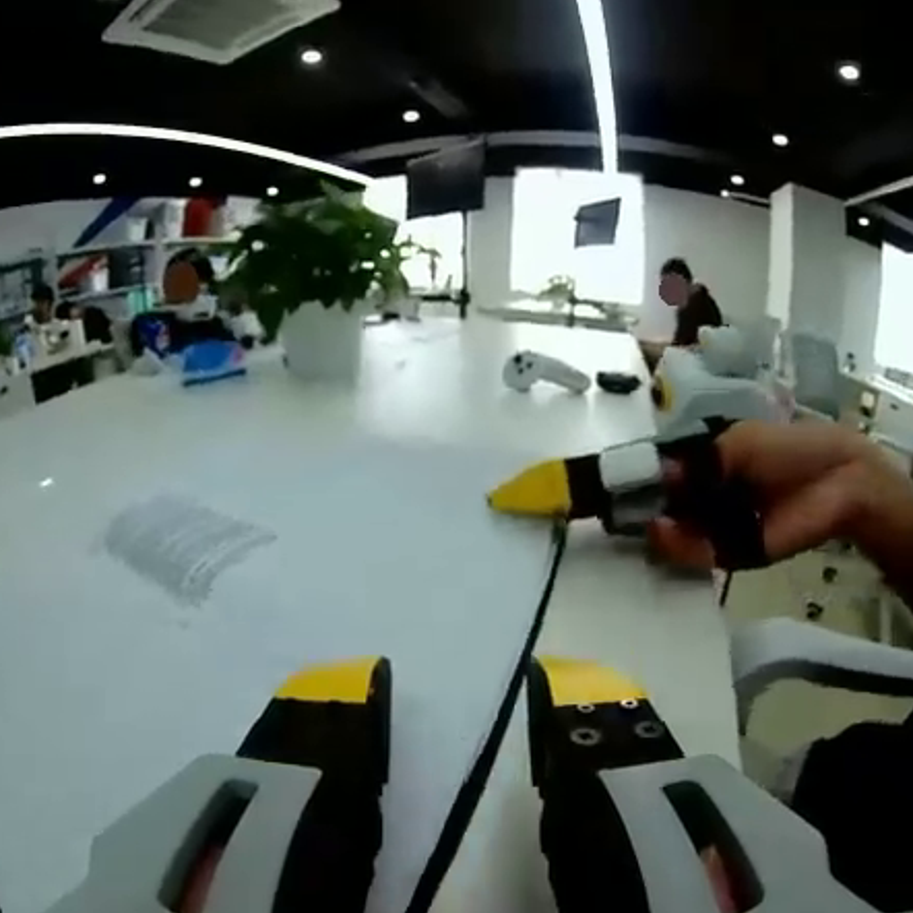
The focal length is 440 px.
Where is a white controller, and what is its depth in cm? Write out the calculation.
Pixel: (546, 372)
Edges: (502, 370), (585, 374)
Size in pixels = sqrt((585 - 502)**2 + (374 - 370)**2) = 83 px
True size ~ 12.6 cm
Depth = focal length * true size / size in pixels = 440 * 12.6 / 83 = 66.8 cm
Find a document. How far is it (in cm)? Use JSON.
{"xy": [205, 595], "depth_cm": 18.7}
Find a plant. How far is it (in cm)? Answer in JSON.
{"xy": [312, 250], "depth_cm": 57.3}
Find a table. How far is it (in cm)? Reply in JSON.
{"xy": [432, 399], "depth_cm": 56.7}
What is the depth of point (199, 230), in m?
4.389
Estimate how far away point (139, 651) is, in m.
0.152
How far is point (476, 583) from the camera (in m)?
0.209
